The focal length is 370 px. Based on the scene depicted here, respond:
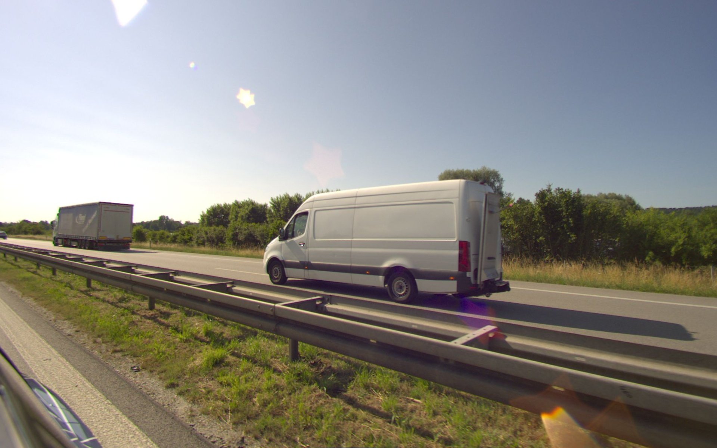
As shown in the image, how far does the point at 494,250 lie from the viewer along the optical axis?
6656 millimetres

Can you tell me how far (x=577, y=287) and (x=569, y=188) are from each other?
60.9 inches

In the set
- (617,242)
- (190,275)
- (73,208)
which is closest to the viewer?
(617,242)

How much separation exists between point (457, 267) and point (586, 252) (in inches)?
83.4

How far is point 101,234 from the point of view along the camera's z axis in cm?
2986

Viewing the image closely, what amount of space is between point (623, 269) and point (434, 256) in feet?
9.99

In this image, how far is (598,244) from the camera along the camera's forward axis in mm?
5697

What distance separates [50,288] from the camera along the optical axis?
30.1 ft

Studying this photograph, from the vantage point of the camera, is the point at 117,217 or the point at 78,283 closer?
the point at 78,283

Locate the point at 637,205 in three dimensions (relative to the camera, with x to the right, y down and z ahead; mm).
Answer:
(4411, -256, 5773)

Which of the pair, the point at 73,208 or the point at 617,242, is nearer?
the point at 617,242

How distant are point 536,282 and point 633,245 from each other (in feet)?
4.82

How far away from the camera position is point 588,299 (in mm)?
5709

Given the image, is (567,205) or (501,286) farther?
(501,286)

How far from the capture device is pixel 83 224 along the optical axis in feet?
109

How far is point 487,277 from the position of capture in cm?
667

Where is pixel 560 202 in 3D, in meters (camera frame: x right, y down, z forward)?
(3.40, -0.32, 6.10)

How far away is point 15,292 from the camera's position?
9098 mm

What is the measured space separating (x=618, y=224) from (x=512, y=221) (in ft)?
4.98

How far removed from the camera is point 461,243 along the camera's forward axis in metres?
7.10

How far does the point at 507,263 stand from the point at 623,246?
1.69 meters

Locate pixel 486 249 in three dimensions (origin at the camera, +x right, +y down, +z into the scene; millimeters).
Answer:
(2428, 465, 6756)

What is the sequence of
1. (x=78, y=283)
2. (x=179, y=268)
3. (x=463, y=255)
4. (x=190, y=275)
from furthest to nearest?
(x=179, y=268)
(x=190, y=275)
(x=78, y=283)
(x=463, y=255)
